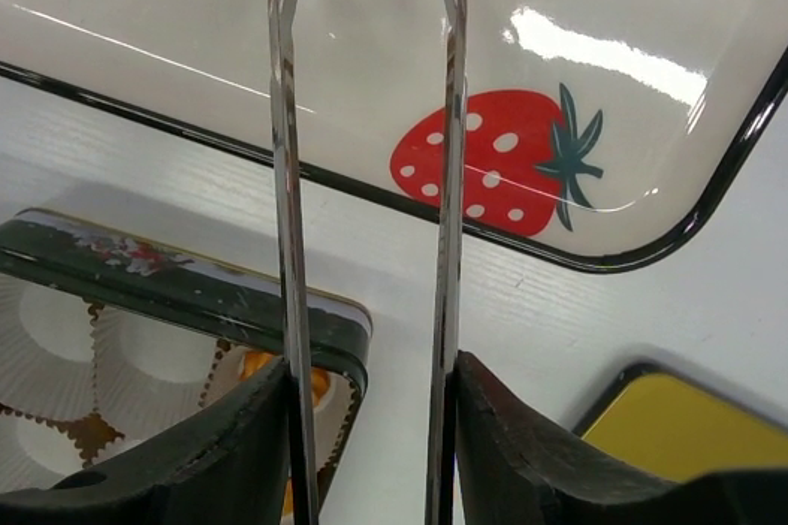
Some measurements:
The tray seen at x=138, y=17 sits 168 millimeters from the gripper's fingertips.
